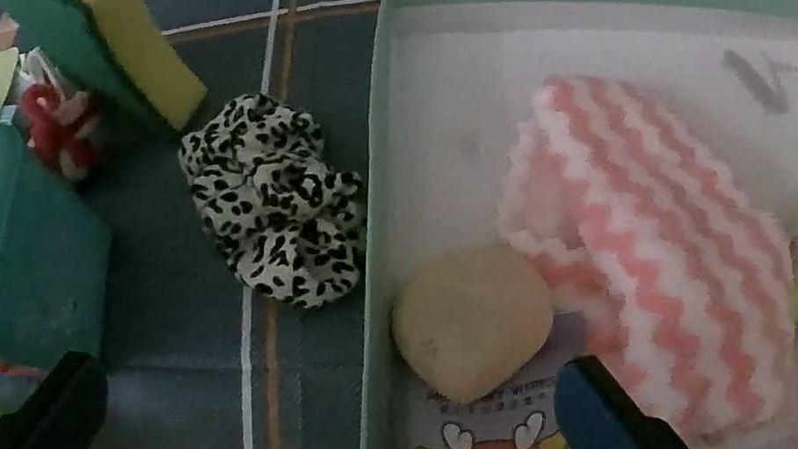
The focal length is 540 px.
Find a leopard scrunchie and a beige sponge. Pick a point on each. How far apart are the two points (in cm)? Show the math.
Leopard scrunchie: pixel (282, 195), depth ≈ 17.3 cm
Beige sponge: pixel (471, 322), depth ≈ 15.2 cm
Gap in the image plane ≈ 6.8 cm
Depth gap = 17.3 - 15.2 = 2.1 cm
Total distance = √(gap in the image plane² + depth gap²) = √(6.8² + 2.1²) = 7.1 cm
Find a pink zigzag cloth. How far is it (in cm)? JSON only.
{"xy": [660, 230], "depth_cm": 13.9}
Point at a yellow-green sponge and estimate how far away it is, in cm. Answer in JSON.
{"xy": [102, 24], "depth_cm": 17.5}
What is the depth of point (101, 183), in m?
0.24
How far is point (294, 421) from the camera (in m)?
0.17
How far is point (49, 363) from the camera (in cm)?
17.3
